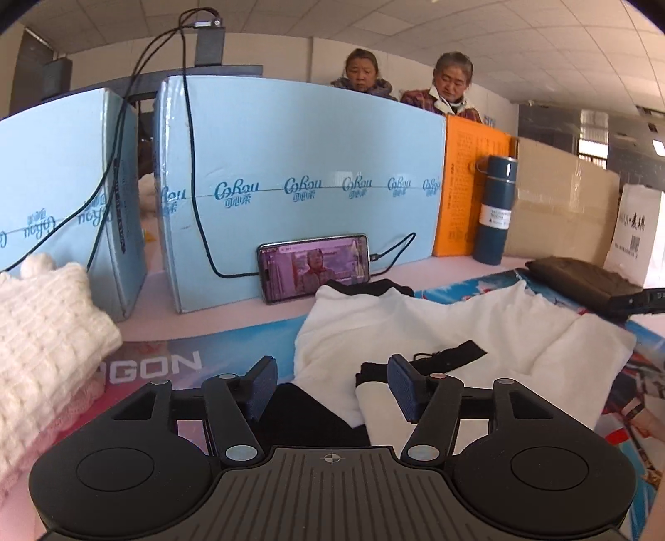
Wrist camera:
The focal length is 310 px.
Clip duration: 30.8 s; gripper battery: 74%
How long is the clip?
The clip is 30.8 s long.
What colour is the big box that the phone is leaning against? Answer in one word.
Blue
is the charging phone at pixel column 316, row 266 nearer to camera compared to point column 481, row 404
No
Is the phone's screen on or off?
The phone's screen is on and showing a picture.
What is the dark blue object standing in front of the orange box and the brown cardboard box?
a bottle
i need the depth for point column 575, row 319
Approx. 13.6 inches
